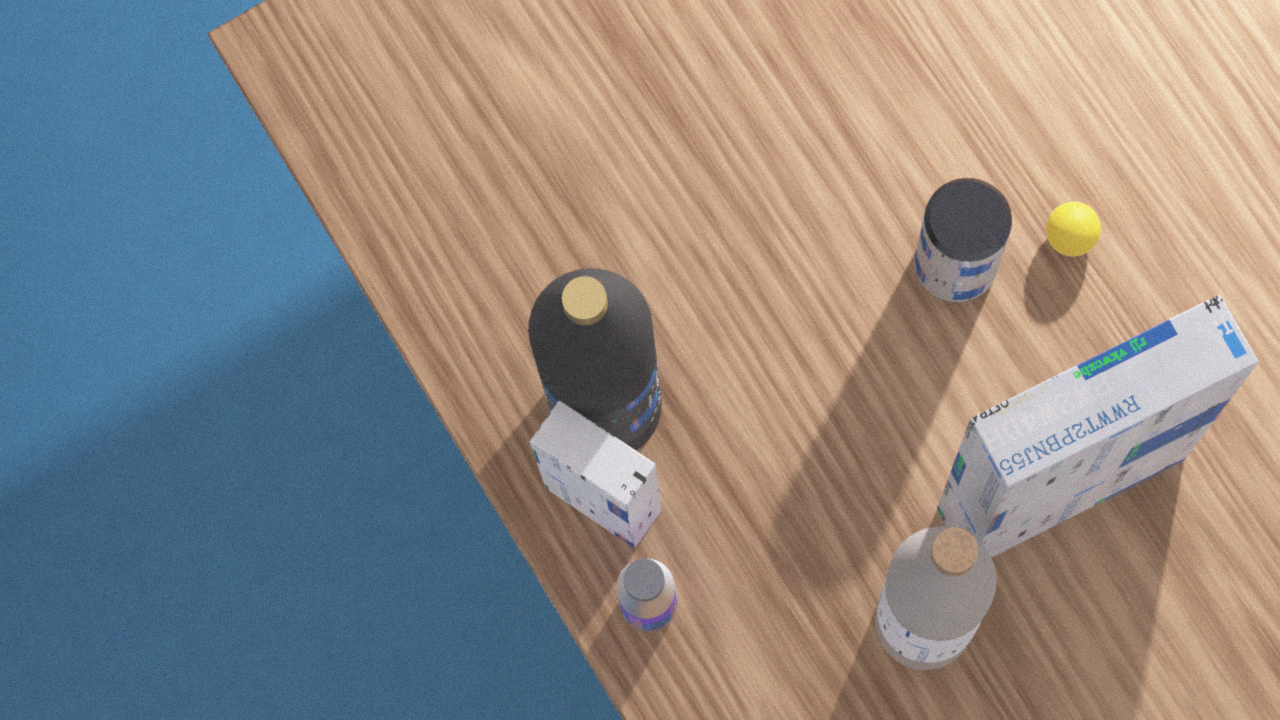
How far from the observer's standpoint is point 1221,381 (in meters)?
1.780

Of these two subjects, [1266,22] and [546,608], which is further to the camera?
[546,608]

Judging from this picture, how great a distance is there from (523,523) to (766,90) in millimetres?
405

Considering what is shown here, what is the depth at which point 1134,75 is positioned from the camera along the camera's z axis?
2.158 metres

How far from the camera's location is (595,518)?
2.065 m

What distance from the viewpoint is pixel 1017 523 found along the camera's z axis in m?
1.952

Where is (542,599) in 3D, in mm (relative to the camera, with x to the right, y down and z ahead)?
(-107, 264, 2942)

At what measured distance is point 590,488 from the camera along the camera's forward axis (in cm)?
194.5

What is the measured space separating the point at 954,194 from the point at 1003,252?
2.74 inches

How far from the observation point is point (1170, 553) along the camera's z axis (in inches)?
81.10

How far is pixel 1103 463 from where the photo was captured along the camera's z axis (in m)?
1.875

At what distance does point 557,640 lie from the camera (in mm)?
2930

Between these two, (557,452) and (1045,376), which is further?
(1045,376)

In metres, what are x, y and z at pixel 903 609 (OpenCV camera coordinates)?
(0.184, 0.174, 1.864)

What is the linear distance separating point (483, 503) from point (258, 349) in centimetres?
31.5

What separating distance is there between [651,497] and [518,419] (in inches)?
6.29

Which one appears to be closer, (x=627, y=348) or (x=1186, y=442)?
(x=627, y=348)

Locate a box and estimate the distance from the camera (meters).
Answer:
(597,473), 1.920 meters
